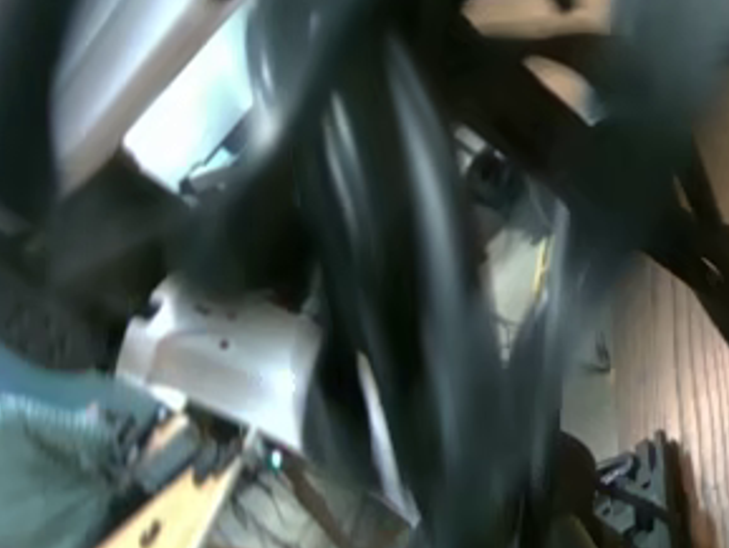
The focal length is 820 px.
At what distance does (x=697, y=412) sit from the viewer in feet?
1.941

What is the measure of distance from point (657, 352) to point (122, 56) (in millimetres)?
535

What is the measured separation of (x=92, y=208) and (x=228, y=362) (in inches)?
3.92

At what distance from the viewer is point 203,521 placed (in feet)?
6.129

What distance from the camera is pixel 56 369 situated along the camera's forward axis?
1.439 feet

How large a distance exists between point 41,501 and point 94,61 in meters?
3.031

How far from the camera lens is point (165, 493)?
7.865ft

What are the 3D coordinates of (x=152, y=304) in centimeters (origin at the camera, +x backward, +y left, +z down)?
(-42.8, 10.0, 1.4)

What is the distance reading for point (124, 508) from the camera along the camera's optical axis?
303.6 centimetres

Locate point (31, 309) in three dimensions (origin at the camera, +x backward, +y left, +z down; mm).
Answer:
(-414, 150, 16)

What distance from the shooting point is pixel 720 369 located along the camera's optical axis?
23.75 inches

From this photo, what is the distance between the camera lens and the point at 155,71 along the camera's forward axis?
32.4cm

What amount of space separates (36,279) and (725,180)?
67.8cm

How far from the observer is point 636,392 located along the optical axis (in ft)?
2.235

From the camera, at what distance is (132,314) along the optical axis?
0.424 metres

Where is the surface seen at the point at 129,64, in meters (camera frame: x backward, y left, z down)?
(-0.321, 0.084, -0.078)

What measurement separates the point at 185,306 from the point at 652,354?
439 mm
